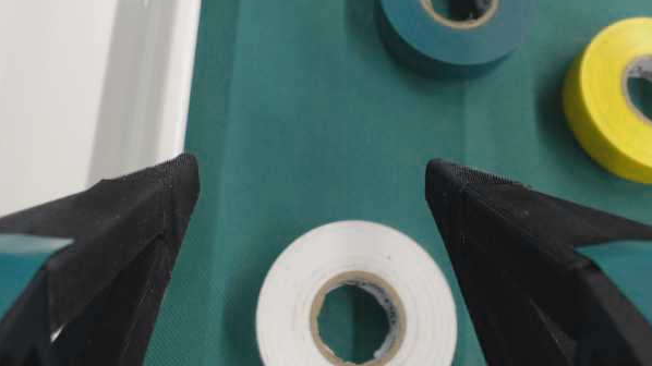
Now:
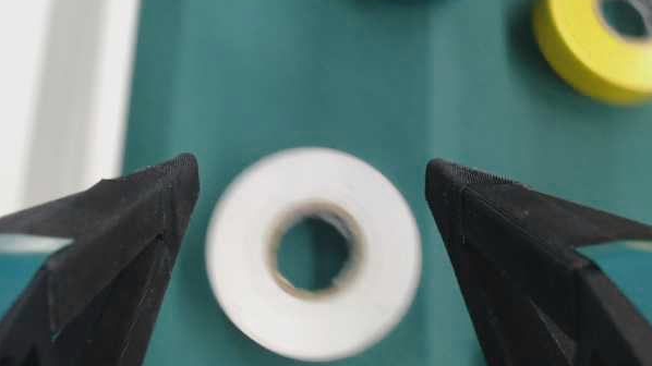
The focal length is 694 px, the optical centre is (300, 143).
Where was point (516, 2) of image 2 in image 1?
[547, 81]
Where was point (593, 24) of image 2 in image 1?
[621, 105]
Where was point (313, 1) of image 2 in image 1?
[354, 76]
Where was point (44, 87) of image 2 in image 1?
[98, 153]
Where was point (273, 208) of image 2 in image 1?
[316, 277]
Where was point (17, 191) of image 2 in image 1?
hidden
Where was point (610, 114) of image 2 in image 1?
[637, 192]
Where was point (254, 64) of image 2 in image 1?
[298, 135]
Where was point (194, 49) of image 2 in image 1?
[241, 119]
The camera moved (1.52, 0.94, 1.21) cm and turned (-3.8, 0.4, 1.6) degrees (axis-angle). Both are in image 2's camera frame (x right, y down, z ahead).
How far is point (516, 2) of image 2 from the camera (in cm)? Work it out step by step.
In image 1: (547, 81)
Lens distortion: small
Corrected for the turn = (547, 81) rotated by (3.8, -0.4, -1.6) degrees = (541, 28)
Shift in y = 28 - 2 = 26 px
Pixels from centre = 28 - 143 = -115 px
Depth = (focal length * move down - pixels from centre * move ahead) / shift = (694 * 0.94 - (-115) * 1.21) / 26 = (652.36 - (-139.15)) / 26 = 791.51 / 26 = 30.4 cm
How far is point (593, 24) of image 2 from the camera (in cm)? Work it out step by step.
In image 1: (621, 105)
Lens distortion: small
Corrected for the turn = (621, 105) rotated by (3.8, -0.4, -1.6) degrees = (615, 50)
Shift in y = 50 - 24 = 26 px
Pixels from centre = 50 - 143 = -93 px
Depth = (focal length * move down - pixels from centre * move ahead) / shift = (694 * 0.94 - (-93) * 1.21) / 26 = (652.36 - (-112.53)) / 26 = 764.89 / 26 = 29.4 cm
